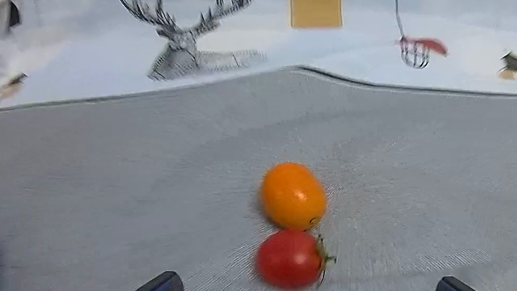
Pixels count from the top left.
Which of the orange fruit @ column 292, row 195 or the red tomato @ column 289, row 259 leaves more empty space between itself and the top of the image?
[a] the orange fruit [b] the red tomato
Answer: [b] the red tomato
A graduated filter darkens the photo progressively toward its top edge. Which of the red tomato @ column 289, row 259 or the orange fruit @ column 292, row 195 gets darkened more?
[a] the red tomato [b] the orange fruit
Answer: [b] the orange fruit
